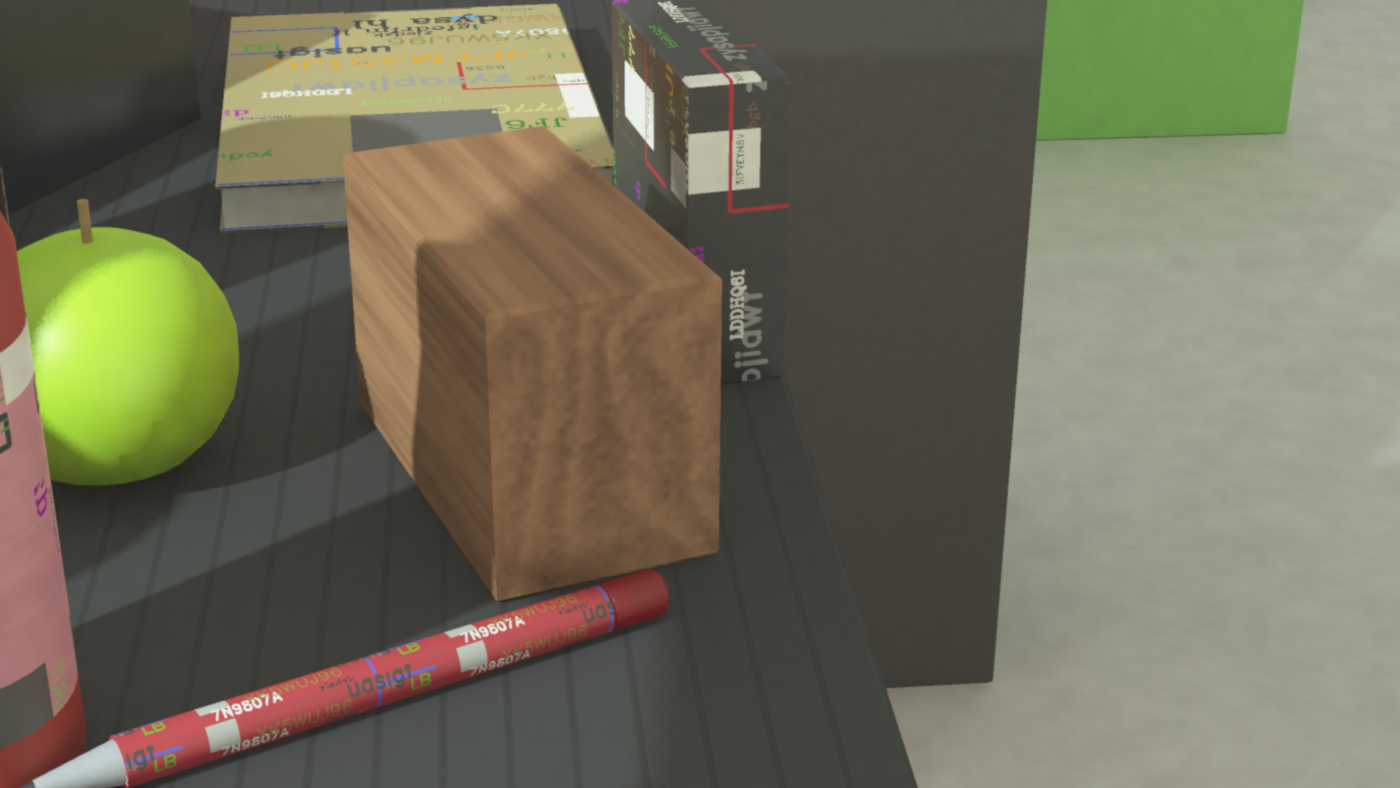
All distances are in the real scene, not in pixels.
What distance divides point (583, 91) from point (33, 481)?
380 mm

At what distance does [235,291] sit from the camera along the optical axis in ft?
2.052

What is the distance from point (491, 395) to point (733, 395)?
128 millimetres

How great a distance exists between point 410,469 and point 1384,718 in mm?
1700

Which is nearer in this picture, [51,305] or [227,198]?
[51,305]

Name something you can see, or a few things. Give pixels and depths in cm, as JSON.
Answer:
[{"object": "block", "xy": [536, 358], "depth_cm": 45.1}, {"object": "book", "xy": [386, 99], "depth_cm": 73.3}]

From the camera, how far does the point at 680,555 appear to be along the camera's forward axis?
488 millimetres

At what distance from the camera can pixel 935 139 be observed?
182.6 cm

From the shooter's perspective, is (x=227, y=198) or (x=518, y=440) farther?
(x=227, y=198)

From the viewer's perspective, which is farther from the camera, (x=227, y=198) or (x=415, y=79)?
(x=415, y=79)

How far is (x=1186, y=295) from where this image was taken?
9.604 ft

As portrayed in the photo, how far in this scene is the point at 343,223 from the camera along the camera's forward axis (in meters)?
0.671

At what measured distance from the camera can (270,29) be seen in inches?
31.71

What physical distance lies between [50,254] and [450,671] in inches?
5.75

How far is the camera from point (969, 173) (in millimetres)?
1843

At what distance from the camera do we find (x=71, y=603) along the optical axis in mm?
472

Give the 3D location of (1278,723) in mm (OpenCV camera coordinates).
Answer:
(545, 310, 2027)

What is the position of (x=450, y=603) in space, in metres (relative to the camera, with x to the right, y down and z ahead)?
(-0.055, 0.046, 0.473)
